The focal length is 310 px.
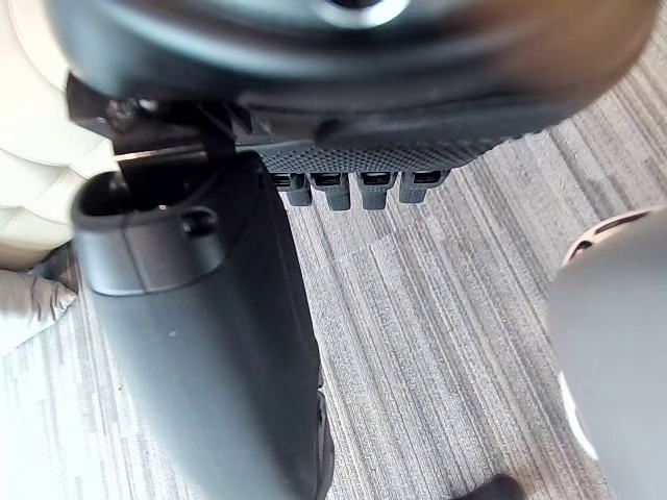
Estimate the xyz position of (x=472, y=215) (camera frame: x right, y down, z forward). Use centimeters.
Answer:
(23.8, -7.2, 56.5)

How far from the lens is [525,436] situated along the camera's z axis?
1.614 ft

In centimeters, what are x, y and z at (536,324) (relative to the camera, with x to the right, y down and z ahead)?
(31.5, 11.2, 50.6)

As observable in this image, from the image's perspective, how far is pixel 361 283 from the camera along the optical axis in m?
0.63

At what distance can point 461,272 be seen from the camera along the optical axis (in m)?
0.56

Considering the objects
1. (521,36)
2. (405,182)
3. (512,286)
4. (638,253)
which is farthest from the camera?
(512,286)

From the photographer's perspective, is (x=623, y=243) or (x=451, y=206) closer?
(x=623, y=243)

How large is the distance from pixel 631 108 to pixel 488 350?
1.479 ft

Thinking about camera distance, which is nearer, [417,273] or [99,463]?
[417,273]

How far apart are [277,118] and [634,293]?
4.21 inches

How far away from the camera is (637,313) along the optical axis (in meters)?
0.09

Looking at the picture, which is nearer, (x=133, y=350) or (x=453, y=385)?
(x=133, y=350)

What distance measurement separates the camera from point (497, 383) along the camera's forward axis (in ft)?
1.69

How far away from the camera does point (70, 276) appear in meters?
1.01

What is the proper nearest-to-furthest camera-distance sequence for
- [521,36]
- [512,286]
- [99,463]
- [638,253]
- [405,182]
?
[521,36]
[638,253]
[405,182]
[512,286]
[99,463]

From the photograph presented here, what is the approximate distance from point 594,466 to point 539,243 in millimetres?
341

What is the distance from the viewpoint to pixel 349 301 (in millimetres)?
635

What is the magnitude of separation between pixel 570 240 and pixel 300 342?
58.1 centimetres

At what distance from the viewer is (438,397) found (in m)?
0.55

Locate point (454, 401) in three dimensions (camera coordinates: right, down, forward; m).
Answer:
(0.195, 0.250, 0.536)

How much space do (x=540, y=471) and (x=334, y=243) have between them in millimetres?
516

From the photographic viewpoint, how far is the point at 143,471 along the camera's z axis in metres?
0.81

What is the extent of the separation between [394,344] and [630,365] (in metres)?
0.52
